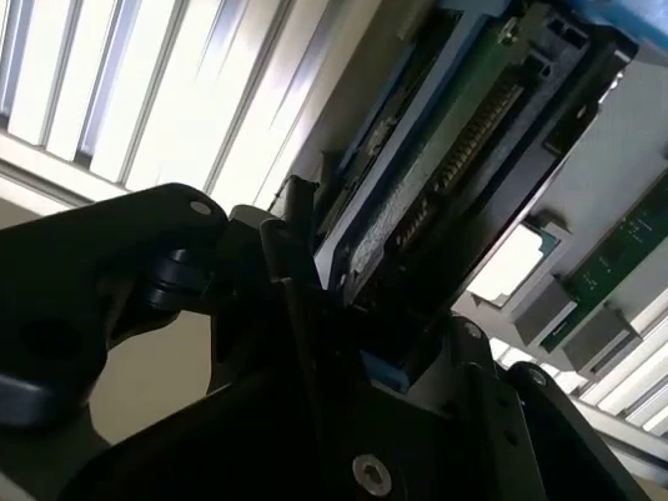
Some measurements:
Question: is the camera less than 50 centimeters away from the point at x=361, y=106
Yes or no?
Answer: yes

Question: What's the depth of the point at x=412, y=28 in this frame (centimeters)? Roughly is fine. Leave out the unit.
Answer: 18

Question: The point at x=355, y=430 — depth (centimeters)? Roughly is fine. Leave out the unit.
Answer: 7

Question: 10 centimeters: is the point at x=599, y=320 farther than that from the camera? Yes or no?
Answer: yes

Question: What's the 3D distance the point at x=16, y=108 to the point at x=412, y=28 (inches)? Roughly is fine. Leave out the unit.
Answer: 7

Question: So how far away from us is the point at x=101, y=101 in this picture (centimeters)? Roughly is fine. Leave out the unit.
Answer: 23

